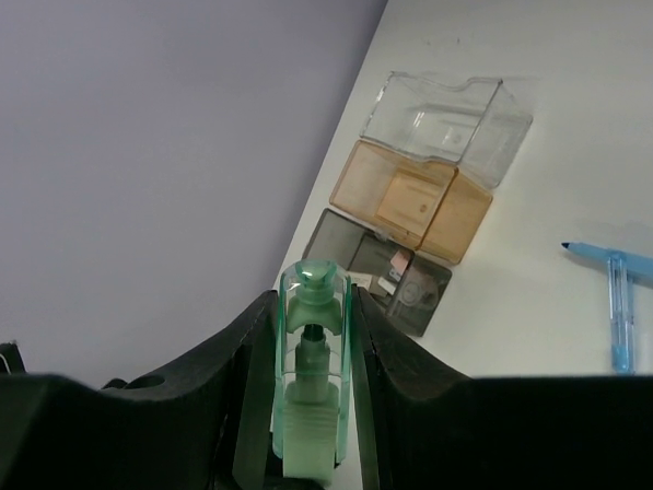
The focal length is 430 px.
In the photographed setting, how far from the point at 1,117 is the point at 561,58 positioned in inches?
22.52

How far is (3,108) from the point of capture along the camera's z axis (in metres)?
0.464

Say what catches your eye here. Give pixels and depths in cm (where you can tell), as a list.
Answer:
- dark grey box (387,268): 48.2 cm
- tan box (421,198): 47.5 cm
- clear box (449,126)

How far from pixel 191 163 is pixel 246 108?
0.108 m

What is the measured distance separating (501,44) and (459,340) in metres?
0.311

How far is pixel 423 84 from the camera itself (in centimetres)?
47.9

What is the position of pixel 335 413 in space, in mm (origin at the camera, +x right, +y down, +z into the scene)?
(3, 58, 147)

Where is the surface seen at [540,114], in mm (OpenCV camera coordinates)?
(195, -119, 389)

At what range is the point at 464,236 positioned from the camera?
0.399m

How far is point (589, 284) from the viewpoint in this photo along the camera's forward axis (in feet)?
1.034

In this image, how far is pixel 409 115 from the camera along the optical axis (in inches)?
20.29

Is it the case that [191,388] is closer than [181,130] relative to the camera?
Yes

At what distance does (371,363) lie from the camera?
0.279 feet

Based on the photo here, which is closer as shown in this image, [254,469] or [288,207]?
[254,469]

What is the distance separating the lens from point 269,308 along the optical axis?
12.3 centimetres

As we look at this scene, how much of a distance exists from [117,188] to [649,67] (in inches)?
21.98

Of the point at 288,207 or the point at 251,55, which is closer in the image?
the point at 251,55

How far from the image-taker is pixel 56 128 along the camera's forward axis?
1.616 feet
